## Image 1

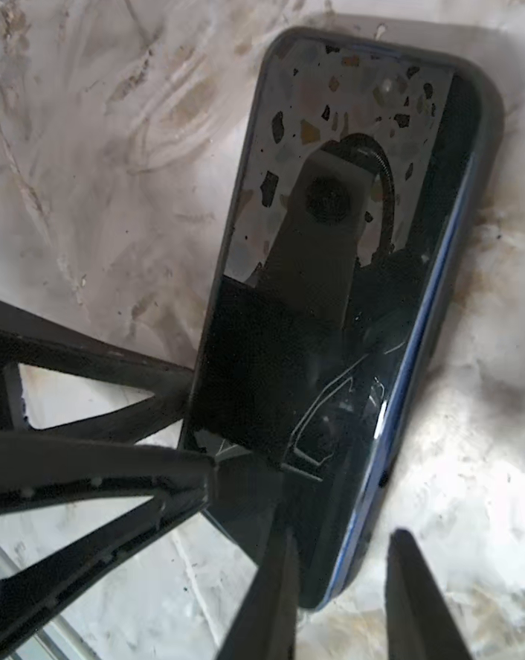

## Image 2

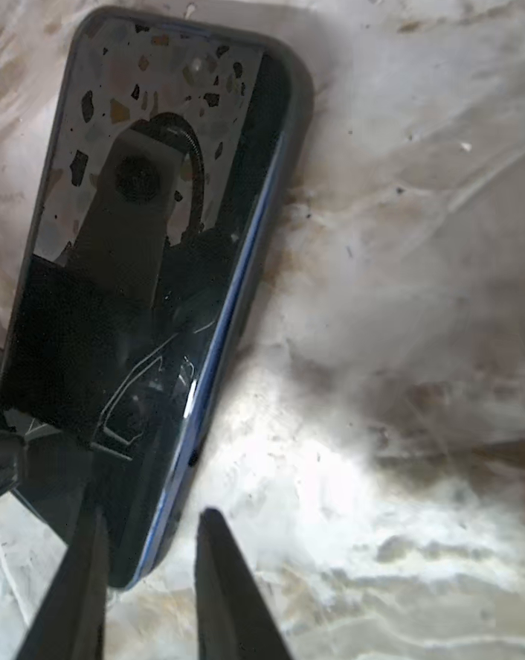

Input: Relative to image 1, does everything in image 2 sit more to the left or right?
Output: left
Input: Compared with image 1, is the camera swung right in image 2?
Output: yes
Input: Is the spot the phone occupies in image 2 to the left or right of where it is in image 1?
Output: left
